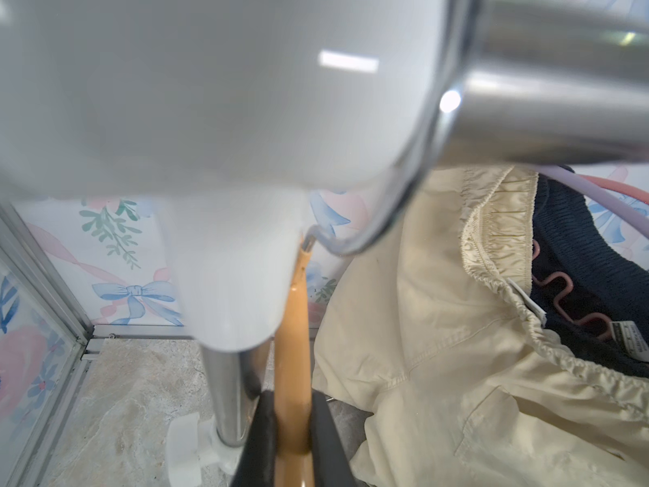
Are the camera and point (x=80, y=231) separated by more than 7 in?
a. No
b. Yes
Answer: b.
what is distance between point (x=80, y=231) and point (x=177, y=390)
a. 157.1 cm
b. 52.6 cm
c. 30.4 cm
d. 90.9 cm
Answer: c.
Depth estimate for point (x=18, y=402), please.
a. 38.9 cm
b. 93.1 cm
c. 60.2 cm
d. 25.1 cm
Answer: a.
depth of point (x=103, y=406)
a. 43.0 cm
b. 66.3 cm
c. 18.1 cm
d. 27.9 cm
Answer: a.
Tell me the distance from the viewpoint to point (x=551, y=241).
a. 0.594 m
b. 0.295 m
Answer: b.
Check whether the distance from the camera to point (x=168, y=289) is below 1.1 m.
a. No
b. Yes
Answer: b.
